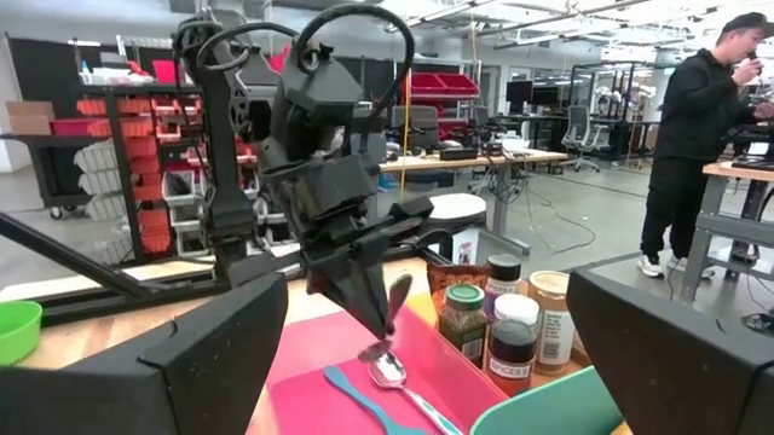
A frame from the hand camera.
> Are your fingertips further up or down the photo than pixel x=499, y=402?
up
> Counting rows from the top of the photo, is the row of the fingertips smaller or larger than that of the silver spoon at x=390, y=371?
smaller
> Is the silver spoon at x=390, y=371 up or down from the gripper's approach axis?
down
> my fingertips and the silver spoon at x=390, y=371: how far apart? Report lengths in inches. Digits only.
14.9
